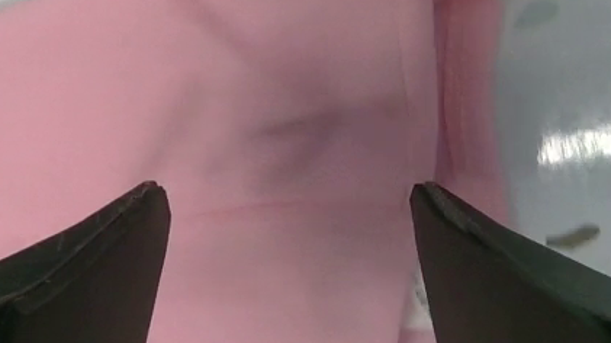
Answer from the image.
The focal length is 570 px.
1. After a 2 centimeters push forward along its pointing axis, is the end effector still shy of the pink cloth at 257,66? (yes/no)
Yes.
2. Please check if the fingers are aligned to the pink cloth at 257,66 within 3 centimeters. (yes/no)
Yes.
